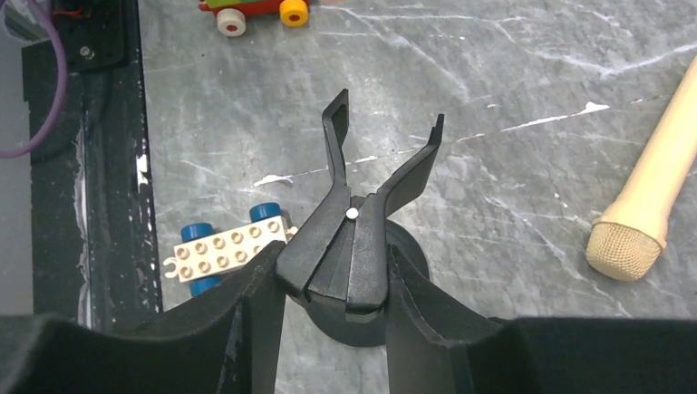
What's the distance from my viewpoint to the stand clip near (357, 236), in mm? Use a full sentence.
The stand clip near (357, 236) lies at roughly 127 millimeters from the camera.

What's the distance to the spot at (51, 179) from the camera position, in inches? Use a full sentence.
From the viewpoint of this photo, the spot at (51, 179) is 15.1 inches away.

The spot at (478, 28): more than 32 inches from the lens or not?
no

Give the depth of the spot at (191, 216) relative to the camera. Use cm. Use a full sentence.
Seen from the camera, the spot at (191, 216) lies at a depth of 36.7 centimeters.

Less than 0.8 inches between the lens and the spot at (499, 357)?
no

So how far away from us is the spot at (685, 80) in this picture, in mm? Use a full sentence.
From where the picture was taken, the spot at (685, 80) is about 335 millimeters away.

